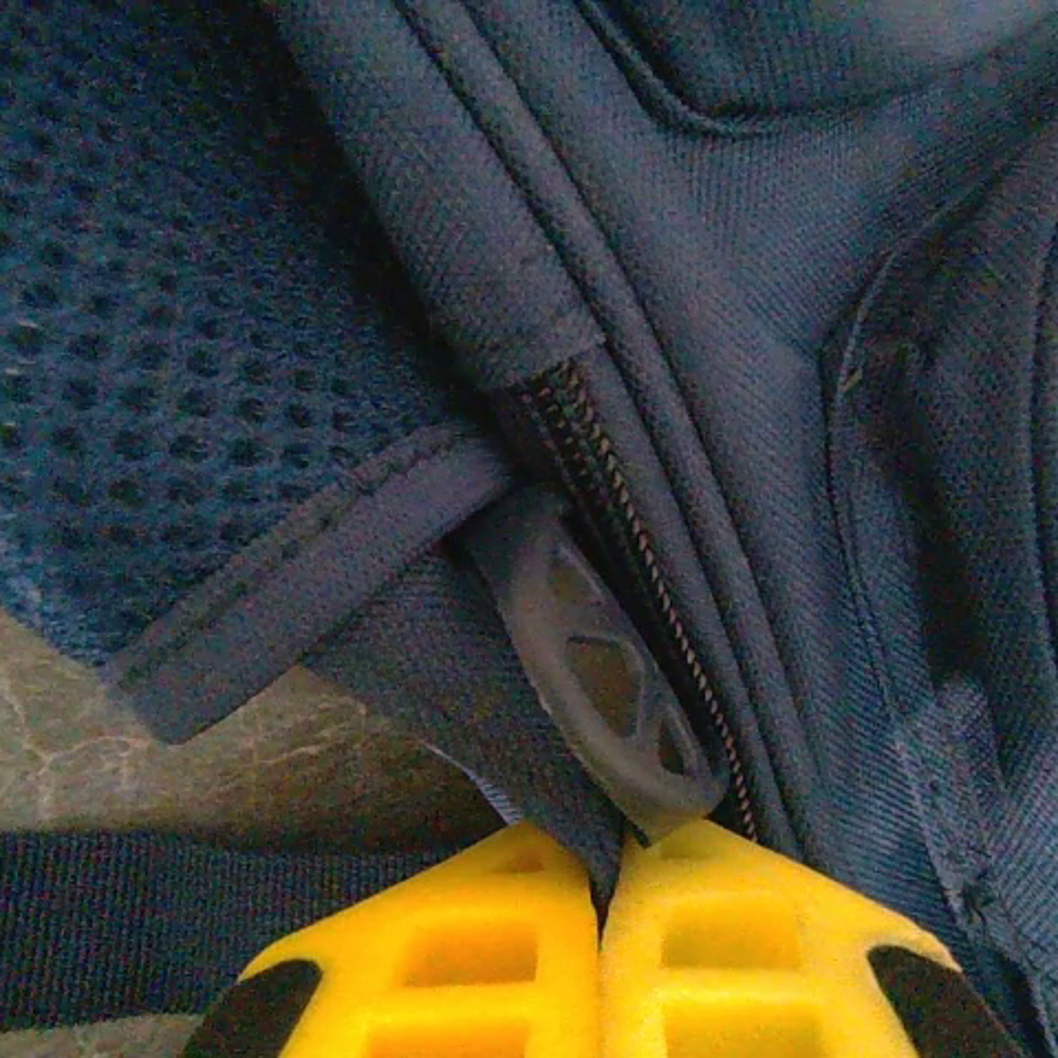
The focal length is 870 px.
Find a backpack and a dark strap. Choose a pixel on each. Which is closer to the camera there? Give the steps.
Backpack: at (433, 391), depth: about 8.2 cm
Dark strap: at (40, 931), depth: about 11.3 cm
Comparison: 8.2 < 11.3
Answer: backpack
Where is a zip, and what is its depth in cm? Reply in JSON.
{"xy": [556, 419], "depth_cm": 7.9}
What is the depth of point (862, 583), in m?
0.104
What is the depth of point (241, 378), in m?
0.077
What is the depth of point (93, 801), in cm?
11.8
